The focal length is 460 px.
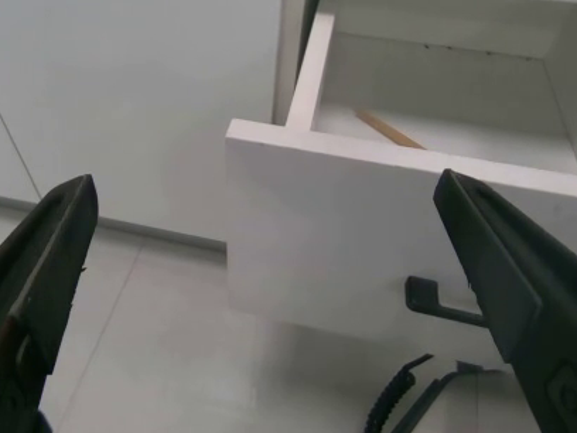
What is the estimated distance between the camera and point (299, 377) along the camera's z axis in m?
0.691

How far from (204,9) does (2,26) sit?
0.761 feet

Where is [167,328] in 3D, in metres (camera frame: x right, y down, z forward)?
(-0.191, 0.176, 0.706)

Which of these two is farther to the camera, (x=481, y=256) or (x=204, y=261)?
(x=204, y=261)

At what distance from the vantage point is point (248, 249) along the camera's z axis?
12.06 inches

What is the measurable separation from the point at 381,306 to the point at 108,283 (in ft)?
1.778

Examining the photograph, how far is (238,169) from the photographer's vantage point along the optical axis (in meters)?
0.249

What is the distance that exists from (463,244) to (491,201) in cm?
1.3

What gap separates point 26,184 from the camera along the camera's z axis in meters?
0.652

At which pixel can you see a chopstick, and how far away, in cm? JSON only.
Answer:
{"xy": [389, 129], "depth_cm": 51.2}

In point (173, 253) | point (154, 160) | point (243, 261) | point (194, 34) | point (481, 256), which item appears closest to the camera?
point (481, 256)

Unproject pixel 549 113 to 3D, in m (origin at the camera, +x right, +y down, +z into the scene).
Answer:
(0.293, -0.117, 0.553)

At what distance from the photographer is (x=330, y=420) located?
66.0 cm

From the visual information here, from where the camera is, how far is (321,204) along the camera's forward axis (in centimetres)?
25.8

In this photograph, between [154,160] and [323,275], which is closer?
[323,275]

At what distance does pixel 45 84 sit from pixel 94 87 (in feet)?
0.203

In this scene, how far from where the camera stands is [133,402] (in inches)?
24.96

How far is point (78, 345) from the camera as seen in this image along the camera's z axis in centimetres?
66.6
